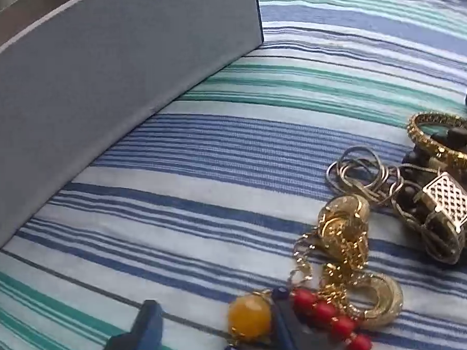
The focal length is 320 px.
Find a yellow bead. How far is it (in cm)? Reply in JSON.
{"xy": [248, 317], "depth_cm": 11.6}
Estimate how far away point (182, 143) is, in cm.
18.8
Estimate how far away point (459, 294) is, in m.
0.109
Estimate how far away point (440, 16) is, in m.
0.240
